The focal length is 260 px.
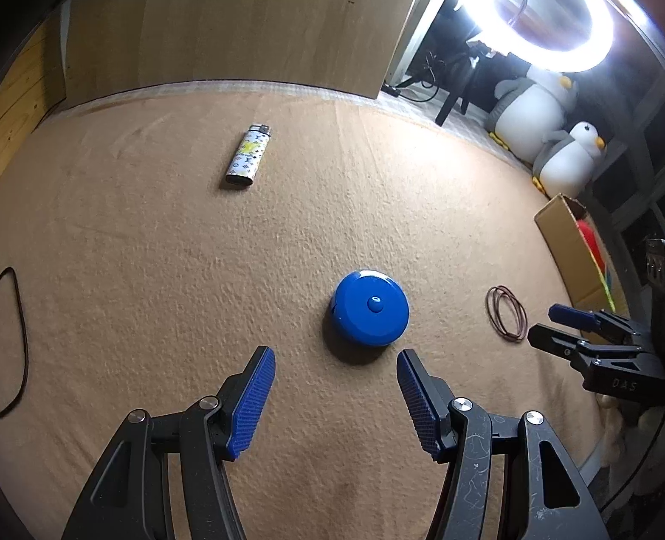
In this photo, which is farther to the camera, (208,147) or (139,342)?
(208,147)

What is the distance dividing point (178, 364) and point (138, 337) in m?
0.032

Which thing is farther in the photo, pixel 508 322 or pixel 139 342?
pixel 508 322

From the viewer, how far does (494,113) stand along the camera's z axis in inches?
16.60

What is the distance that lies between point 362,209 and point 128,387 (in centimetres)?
21.1

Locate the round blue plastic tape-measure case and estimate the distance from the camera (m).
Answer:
(371, 307), 0.153 m

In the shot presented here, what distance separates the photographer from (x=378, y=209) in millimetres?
214

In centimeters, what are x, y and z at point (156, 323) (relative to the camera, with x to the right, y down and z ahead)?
(-10.4, 3.0, 12.7)

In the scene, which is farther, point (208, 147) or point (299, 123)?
point (299, 123)

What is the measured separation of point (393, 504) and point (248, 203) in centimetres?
22.9

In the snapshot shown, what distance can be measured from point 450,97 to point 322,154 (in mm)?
292

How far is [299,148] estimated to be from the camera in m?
0.229

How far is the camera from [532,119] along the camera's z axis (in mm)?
351

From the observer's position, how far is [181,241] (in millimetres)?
155

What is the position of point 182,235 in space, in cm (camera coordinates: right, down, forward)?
(-10.3, -2.4, 15.7)

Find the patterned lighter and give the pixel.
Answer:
(247, 156)

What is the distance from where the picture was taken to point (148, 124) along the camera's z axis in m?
0.203

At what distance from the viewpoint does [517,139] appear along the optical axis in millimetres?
405

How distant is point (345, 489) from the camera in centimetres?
10.9

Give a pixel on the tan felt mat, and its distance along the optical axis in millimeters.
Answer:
(164, 269), 143 millimeters
